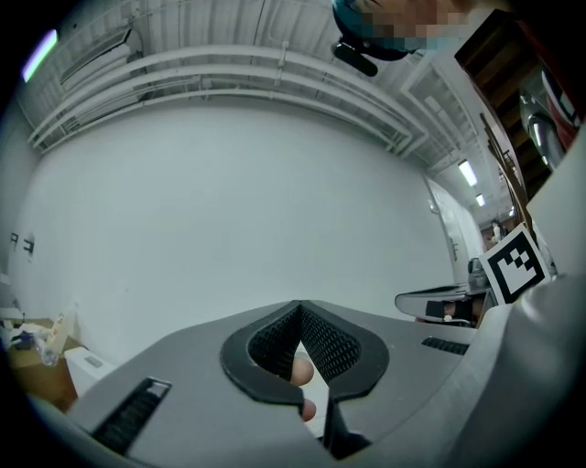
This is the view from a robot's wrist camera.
[INFO] range offset the point at (403,210) behind the point at (282,242): 38.7 cm.
[INFO] the point at (294,271) depth (from camera): 59.7 cm.
[INFO] lens-to-point at (367,200) distance: 90.0 cm.
[INFO] distance from camera to the point at (295,240): 64.9 cm.
[INFO] the point at (297,124) distance from lens: 98.3 cm.
[INFO] the point at (341,154) distance to camera: 100.3 cm.
